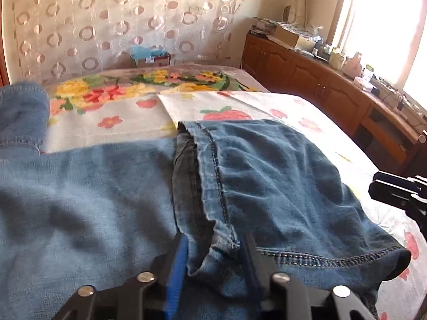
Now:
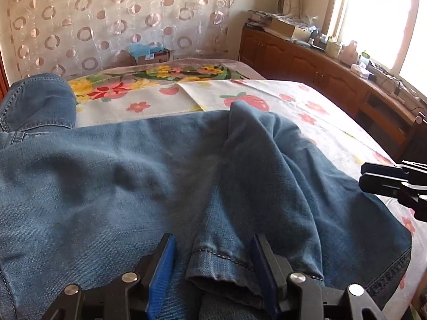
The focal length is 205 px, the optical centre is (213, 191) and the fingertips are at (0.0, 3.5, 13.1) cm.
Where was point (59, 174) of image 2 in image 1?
[3, 211]
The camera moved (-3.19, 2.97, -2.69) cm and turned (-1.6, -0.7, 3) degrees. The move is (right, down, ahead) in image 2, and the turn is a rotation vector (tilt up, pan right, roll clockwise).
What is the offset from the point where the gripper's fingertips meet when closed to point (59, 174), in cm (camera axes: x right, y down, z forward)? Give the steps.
Match in image 1: (3, 211)
Lens distortion: too large to triangulate
Depth by eye ≈ 11.3 cm
Right of the camera ≈ -10.8 cm
Down from the camera ≈ -1.2 cm
Offset = (right, down, depth) - fingertips = (-10.8, -1.2, 11.3) - (0.0, 3.5, 13.1) = (-10.8, -4.7, -1.8) cm
Would the fingertips close on that exact spot? no
